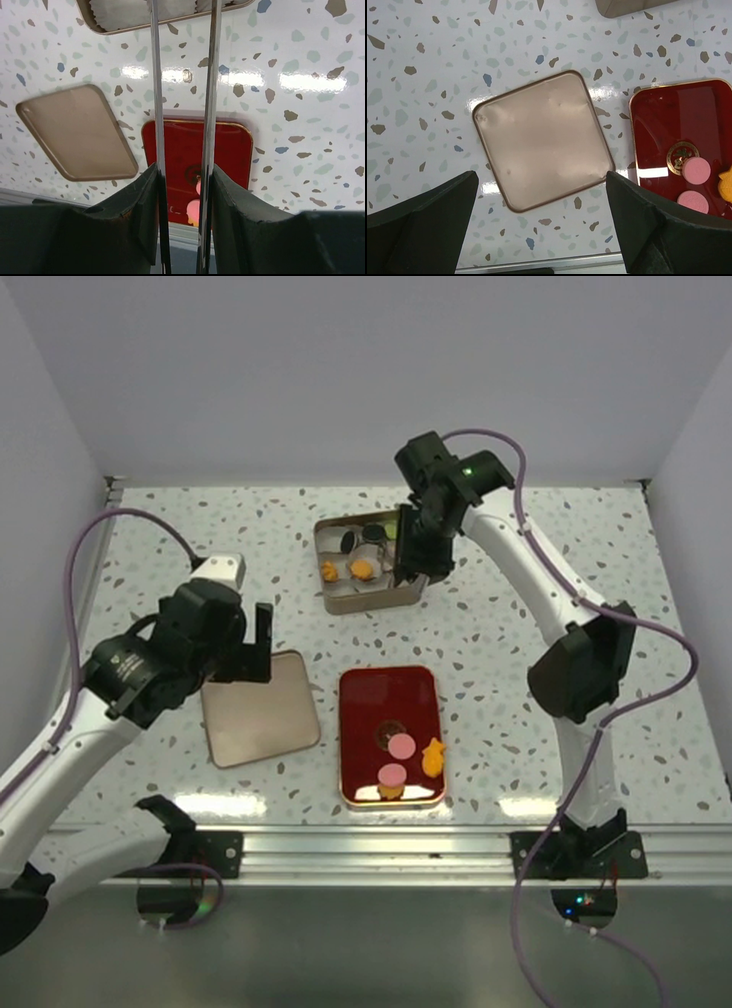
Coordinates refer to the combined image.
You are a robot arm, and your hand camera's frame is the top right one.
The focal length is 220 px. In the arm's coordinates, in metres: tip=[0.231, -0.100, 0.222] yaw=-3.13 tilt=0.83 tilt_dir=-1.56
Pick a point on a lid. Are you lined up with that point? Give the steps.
Lid: at (538, 143)
Where the gripper would land if lowered straight down: (546, 152)
Error right in the image ~ -0.013 m
Error up in the image ~ 0.014 m
Image right, in the arm's axes = (cos(yaw), sin(yaw)) = (cos(-3.13), sin(-3.13)) = (-1.000, -0.012)
Image up, in the arm's axes = (-sin(yaw), cos(yaw)) = (0.012, -1.000)
Move = error right * image right + error up * image up = -0.013 * (-1.000, -0.012) + 0.014 * (0.012, -1.000) = (0.013, -0.014) m
Target = tip + move = (0.231, -0.100) + (0.013, -0.014) = (0.244, -0.114) m
Length of the move = sqrt(0.013**2 + (-0.014)**2) = 0.019 m
Lined up (within 0.02 m)? 0.019 < 0.02, so yes
